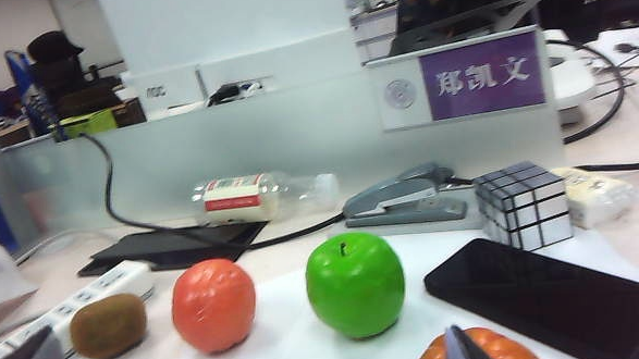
(1) Suppose a bug flipped the camera feed horizontally. Would the apple at (354, 276) then show up to the right or left of the grid cube at (521, 199)?
Solution: Right
(2) Which way should a wrist camera swing, right or left, to re-center its view from the apple at (354, 276) to the grid cube at (521, 199)?
Solution: Right
